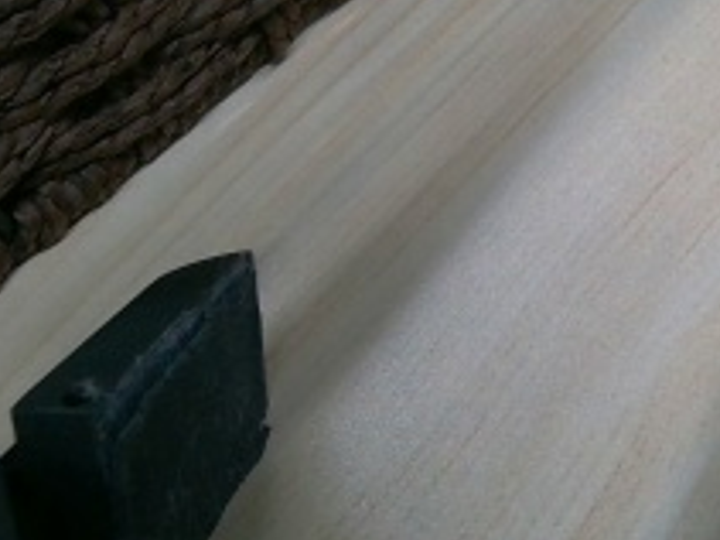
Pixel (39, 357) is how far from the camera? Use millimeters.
about 115 millimetres

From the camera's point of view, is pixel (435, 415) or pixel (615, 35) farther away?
pixel (615, 35)

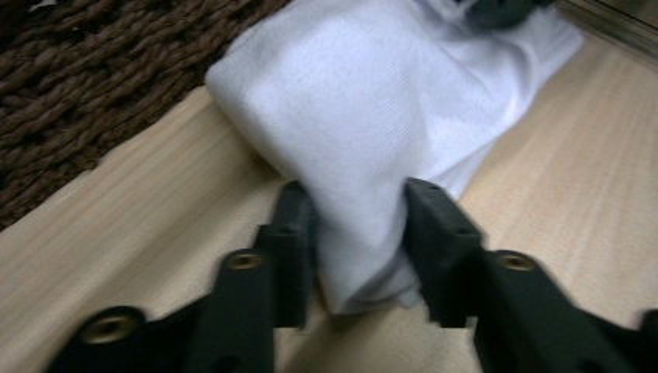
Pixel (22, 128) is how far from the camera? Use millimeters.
about 93 millimetres

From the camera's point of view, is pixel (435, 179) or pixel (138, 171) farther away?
pixel (138, 171)

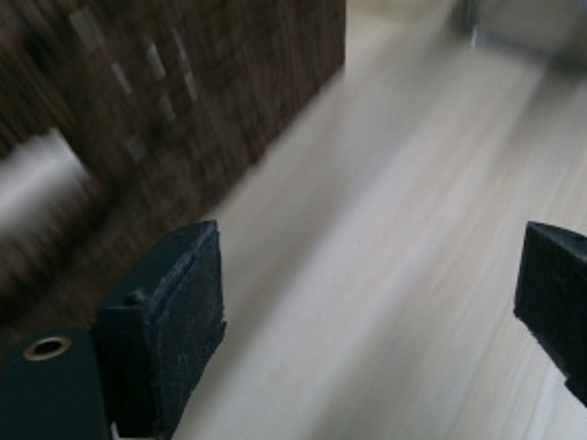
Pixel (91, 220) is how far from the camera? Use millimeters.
about 148 millimetres

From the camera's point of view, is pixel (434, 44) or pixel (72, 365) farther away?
pixel (434, 44)

